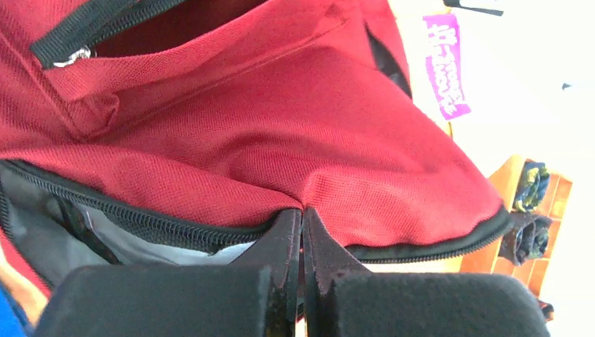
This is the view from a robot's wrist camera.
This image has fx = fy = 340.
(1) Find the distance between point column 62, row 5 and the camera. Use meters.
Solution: 0.138
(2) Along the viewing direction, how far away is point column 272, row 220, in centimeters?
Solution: 12.9
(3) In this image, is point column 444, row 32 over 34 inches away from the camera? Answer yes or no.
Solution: no
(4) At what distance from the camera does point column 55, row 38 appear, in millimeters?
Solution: 140
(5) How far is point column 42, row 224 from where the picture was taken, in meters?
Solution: 0.186
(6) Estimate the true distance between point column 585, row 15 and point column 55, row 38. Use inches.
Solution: 24.8
